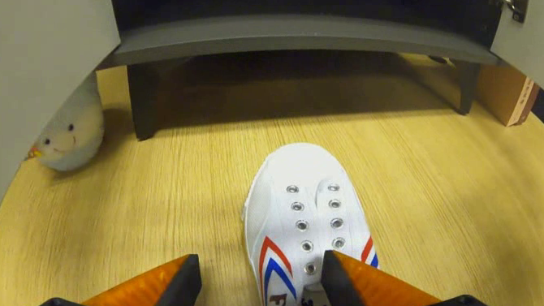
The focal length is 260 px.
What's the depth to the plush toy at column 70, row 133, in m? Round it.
That's 0.20m.
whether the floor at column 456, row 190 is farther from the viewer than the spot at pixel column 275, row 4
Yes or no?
No.
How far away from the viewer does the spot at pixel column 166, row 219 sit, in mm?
Maybe 208mm.
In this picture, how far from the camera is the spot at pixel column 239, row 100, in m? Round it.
Around 0.33m.
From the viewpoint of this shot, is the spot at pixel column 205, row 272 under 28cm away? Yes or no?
Yes.
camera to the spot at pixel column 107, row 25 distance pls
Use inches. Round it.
It's about 7in away.
